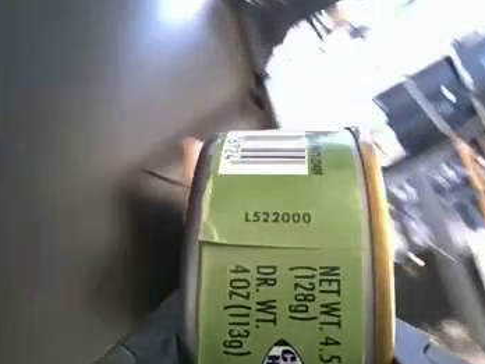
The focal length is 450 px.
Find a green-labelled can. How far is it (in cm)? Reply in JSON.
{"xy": [289, 318], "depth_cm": 7.2}
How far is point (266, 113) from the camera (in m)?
0.556
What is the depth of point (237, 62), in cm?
57.1
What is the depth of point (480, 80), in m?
3.024
